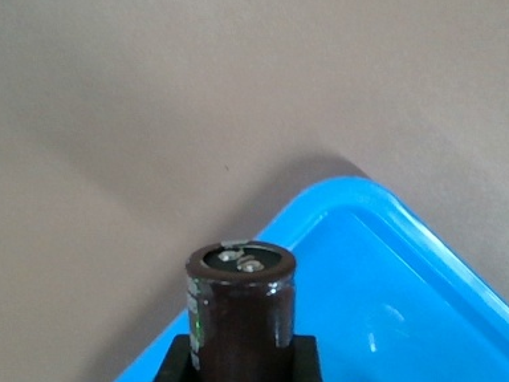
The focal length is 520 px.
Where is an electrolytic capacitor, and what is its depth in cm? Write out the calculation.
Pixel: (241, 342)
Edges: (191, 362), (293, 362)
Span in the image = 293 - 191 = 102 px
Actual span ~ 2.8 cm
Distance = focal length * actual span / span in the image = 520 * 2.8 / 102 = 14.3 cm
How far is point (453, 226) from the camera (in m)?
0.295
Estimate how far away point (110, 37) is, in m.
0.277
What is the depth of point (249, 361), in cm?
13.5
